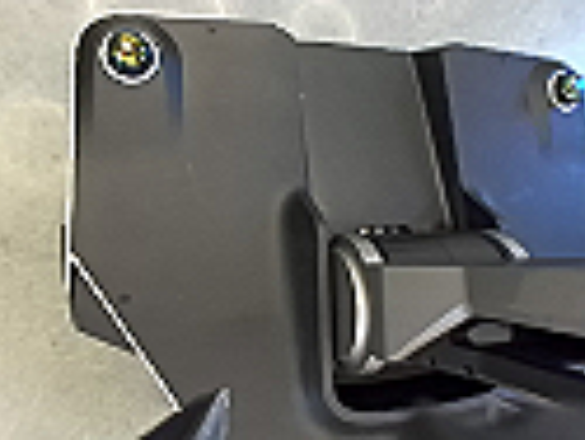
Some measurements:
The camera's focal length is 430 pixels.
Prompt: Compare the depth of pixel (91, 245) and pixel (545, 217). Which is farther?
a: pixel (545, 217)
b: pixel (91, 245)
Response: a

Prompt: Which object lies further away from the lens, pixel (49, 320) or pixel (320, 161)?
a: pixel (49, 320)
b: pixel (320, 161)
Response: a

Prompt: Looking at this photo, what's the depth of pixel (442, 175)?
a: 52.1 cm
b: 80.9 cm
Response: a

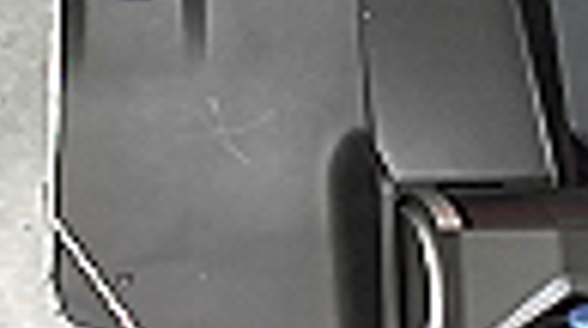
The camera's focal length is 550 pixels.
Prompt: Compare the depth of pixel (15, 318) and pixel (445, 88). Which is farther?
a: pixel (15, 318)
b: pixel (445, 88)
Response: a

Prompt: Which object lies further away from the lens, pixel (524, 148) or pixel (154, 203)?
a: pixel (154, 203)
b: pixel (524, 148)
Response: b

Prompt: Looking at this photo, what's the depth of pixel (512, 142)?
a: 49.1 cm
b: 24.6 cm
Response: a

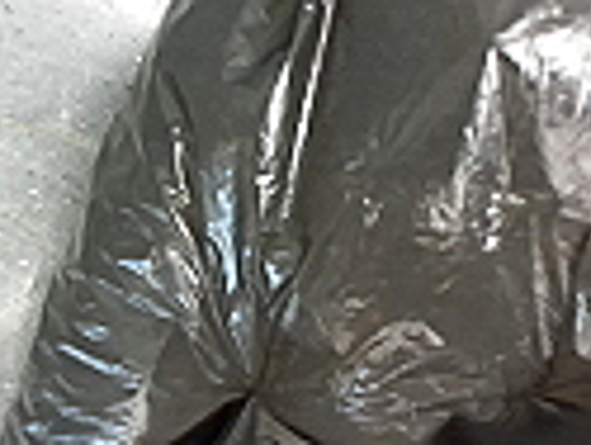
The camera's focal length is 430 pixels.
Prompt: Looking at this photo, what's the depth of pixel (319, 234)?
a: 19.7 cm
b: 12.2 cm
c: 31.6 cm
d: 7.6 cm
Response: b

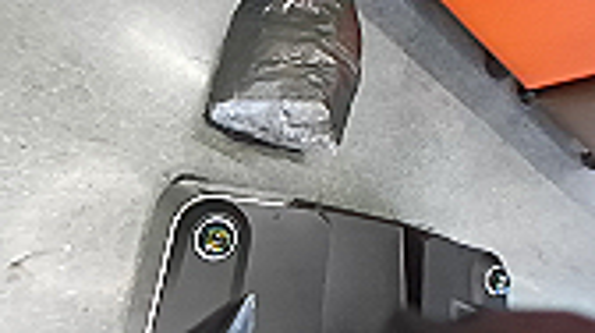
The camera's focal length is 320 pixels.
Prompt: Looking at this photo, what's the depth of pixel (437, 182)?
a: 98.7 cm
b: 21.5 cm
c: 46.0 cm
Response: a

